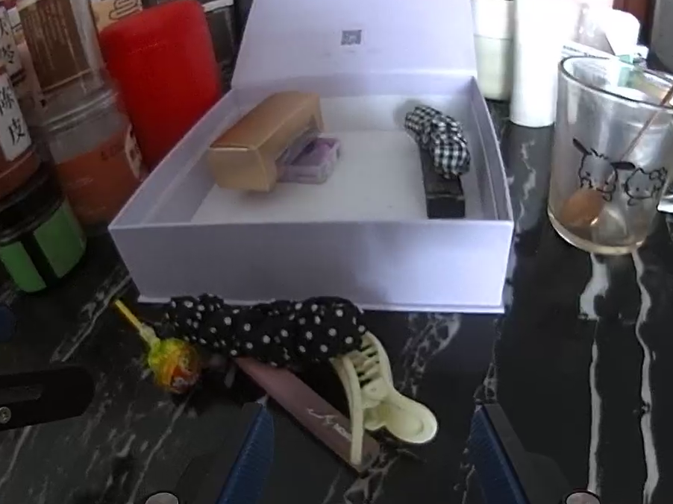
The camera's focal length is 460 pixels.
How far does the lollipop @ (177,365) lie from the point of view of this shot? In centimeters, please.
Its depth is about 20.5 centimeters.

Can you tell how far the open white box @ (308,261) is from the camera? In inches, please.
That's 9.1 inches.

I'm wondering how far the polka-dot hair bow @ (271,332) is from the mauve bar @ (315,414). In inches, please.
~1.6 inches

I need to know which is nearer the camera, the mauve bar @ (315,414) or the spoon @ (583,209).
The mauve bar, I think.

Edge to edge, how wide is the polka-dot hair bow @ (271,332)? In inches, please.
About 1.1 inches, judging by the image.

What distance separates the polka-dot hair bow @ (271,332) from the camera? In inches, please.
Roughly 7.8 inches from the viewpoint.

